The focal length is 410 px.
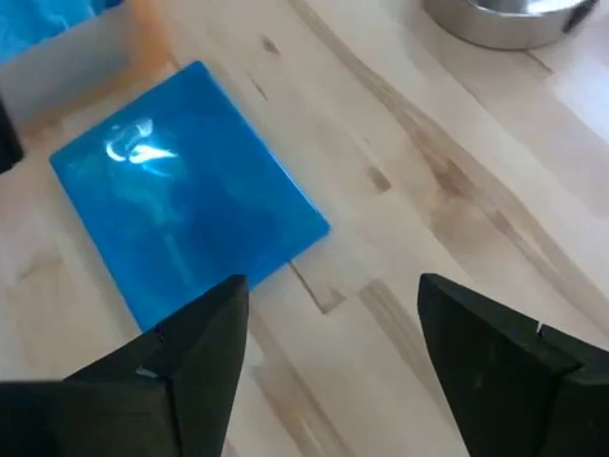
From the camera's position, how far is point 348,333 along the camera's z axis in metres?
0.253

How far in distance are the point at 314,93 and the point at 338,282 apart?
143 millimetres

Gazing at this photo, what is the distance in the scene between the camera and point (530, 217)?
0.262 metres

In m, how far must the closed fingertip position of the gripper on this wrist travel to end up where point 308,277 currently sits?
0.158

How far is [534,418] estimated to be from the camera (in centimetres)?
6.3

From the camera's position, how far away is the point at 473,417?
81 mm

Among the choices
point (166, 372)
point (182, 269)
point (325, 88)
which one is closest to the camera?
point (166, 372)

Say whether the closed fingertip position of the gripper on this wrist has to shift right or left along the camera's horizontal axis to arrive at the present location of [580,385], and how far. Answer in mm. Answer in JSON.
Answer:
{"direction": "right", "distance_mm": 27}

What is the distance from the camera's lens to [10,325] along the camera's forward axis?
0.279 meters

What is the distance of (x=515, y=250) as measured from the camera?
0.257 metres

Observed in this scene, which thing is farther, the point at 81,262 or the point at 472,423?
the point at 81,262

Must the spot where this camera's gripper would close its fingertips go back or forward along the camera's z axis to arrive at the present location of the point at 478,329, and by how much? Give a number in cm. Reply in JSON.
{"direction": "back", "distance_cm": 3.2}

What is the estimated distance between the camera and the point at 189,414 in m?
0.064

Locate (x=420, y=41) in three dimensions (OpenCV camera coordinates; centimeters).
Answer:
(8.8, -14.2, 31.1)

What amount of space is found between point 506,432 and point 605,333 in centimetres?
21.9

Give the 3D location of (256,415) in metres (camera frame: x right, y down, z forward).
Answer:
(-0.028, 0.111, 0.245)

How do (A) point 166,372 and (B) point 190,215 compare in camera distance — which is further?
(B) point 190,215

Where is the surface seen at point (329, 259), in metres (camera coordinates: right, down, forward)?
(0.016, 0.020, 0.269)

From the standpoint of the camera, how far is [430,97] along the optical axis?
0.296 m

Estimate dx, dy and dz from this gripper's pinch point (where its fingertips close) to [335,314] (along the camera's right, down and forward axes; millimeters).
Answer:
(9, 35, 148)

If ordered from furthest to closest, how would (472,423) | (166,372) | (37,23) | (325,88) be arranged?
(37,23)
(325,88)
(472,423)
(166,372)

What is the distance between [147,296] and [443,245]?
19.4cm

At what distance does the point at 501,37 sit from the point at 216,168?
0.223m

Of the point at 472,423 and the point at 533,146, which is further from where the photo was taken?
the point at 533,146

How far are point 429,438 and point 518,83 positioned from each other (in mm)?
244

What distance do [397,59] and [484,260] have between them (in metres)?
0.162

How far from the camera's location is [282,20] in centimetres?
33.3
